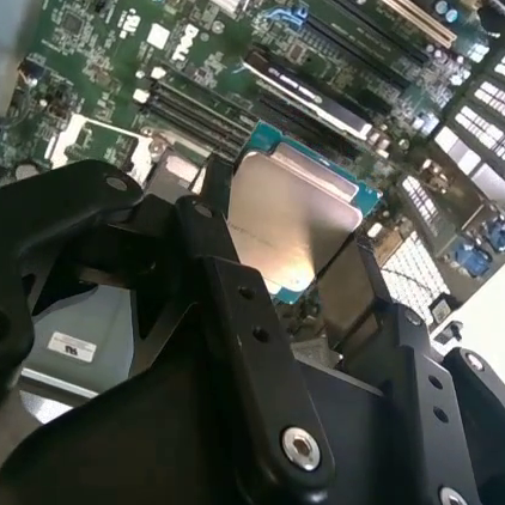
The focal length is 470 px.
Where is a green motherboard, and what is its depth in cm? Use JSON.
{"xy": [139, 56], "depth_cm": 33.2}
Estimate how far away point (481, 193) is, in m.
0.286
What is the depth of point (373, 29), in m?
0.317
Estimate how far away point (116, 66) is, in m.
0.335
